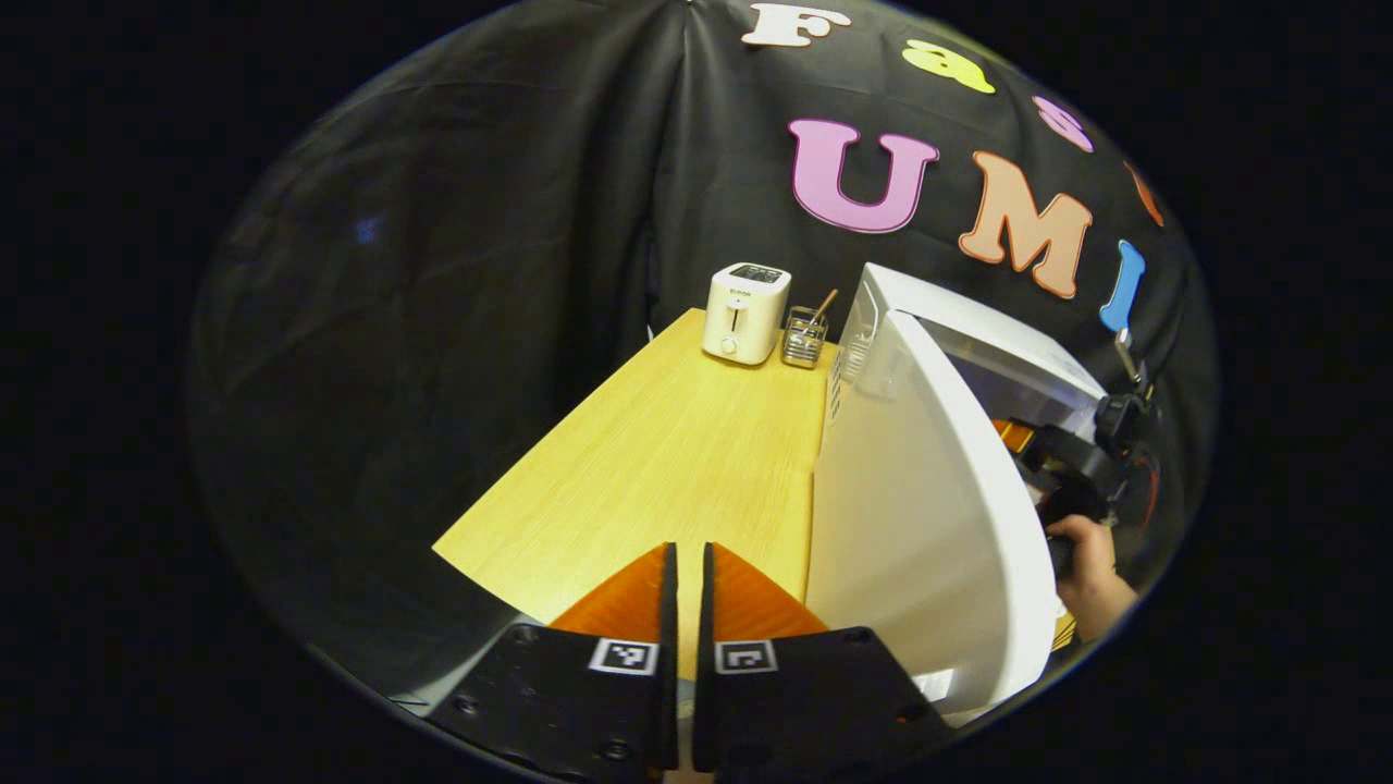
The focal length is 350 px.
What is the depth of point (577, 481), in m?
0.347
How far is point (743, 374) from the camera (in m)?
0.603
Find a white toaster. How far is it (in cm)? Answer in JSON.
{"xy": [743, 313], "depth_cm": 55.7}
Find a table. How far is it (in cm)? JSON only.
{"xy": [653, 468], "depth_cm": 38.3}
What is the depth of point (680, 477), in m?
0.378
